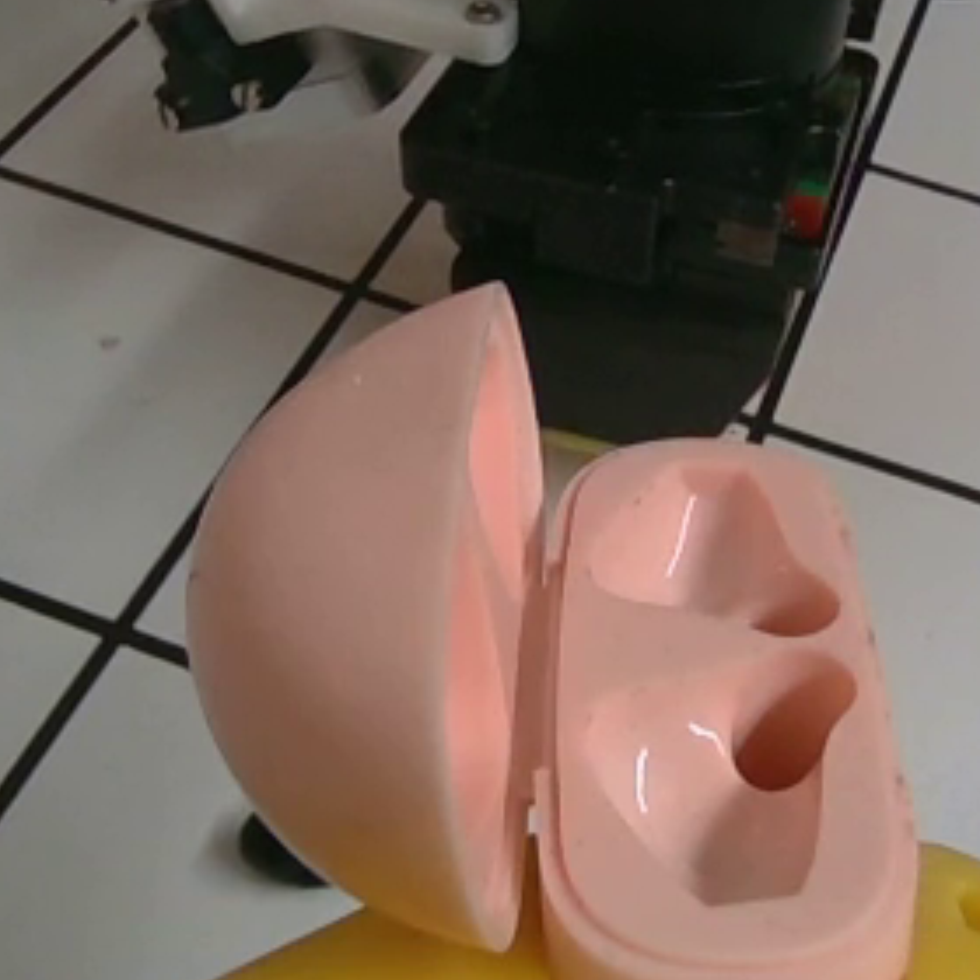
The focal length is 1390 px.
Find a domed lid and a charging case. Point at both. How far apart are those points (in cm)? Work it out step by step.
Domed lid: at (379, 610), depth ≈ 6.5 cm
Charging case: at (726, 845), depth ≈ 7.9 cm
Offset across the image ≈ 2.3 cm
Depth offset = 7.9 - 6.5 = 1.4 cm
Straight-line distance = √(offset across the image² + depth offset²) = √(2.3² + 1.4²) = 2.7 cm
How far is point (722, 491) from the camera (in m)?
0.100
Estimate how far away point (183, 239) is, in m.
0.329
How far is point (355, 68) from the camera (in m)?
0.250
